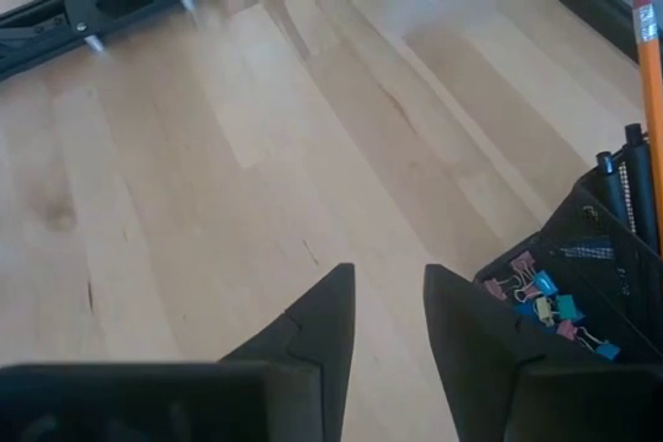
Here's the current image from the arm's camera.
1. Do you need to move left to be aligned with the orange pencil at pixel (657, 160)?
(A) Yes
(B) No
(B)
